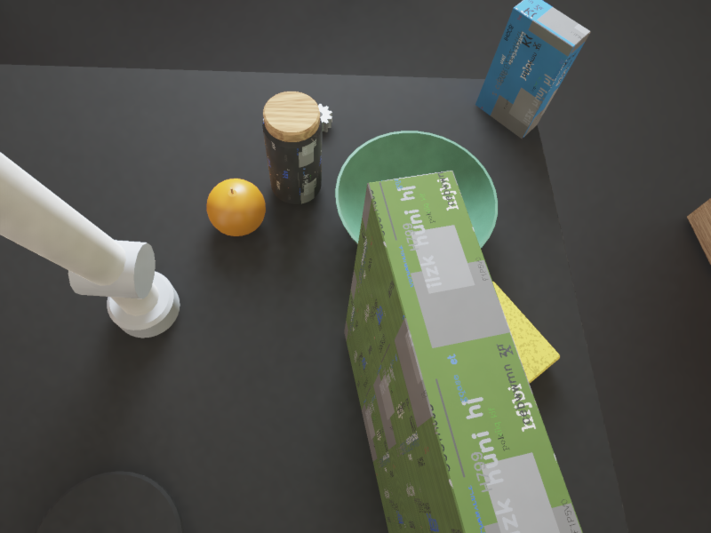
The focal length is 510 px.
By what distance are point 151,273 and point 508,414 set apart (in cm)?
37.1

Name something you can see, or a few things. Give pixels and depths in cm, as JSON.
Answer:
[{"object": "box", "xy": [530, 65], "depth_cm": 63.0}, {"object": "jar", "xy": [293, 146], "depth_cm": 54.1}]

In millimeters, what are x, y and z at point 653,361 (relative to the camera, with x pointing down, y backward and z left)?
(274, -1481, -864)

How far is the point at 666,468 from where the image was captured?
1.356 meters

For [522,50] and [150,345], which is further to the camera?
[522,50]

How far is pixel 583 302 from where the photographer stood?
1.545 metres

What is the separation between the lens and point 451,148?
0.637 meters

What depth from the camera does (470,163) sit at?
0.630m

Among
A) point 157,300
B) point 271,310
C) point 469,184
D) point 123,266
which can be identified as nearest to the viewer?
point 123,266

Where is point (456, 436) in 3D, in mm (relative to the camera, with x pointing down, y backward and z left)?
(84, -252, -50)

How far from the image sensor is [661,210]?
1.706 meters

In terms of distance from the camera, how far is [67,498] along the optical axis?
0.481 metres

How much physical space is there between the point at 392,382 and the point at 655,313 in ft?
4.897

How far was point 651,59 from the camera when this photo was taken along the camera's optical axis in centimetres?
201.0

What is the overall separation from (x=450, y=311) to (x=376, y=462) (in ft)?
0.911

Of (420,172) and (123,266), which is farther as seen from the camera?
(420,172)

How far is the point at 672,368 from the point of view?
1475mm

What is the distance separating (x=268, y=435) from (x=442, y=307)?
0.324 meters
